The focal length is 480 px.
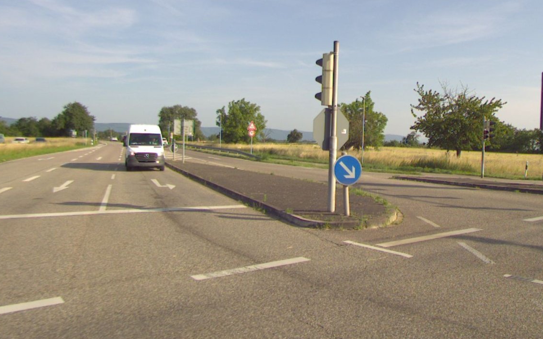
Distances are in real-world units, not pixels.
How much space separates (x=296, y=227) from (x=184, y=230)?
203 cm

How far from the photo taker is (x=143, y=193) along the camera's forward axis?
15.8 metres

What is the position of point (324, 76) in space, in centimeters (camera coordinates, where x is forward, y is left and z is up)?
(1024, -116, 194)

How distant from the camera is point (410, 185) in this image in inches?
737

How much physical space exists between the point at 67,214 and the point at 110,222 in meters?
1.91

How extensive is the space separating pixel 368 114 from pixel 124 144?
28.7m

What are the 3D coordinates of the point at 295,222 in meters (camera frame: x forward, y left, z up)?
(9.90, -0.50, -1.04)

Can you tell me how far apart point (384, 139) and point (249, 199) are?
48.4 meters

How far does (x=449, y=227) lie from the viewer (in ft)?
29.2

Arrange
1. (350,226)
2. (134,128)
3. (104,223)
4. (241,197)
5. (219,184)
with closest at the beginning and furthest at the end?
(350,226)
(104,223)
(241,197)
(219,184)
(134,128)

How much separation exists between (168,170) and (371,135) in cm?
2657

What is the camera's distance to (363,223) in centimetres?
911

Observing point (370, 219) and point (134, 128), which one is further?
point (134, 128)

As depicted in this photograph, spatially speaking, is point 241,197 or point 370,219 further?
point 241,197

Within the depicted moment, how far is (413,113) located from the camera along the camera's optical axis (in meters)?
43.2

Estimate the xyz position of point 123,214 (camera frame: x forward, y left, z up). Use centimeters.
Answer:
(1117, 322, -94)

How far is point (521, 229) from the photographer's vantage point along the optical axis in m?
8.61

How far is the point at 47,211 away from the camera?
1180 centimetres

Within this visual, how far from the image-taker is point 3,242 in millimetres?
8045

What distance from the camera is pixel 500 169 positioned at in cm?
3138

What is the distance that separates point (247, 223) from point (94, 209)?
4141mm

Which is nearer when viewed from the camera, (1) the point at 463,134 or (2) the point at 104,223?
(2) the point at 104,223

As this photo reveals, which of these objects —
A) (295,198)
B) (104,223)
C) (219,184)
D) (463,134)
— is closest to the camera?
(104,223)
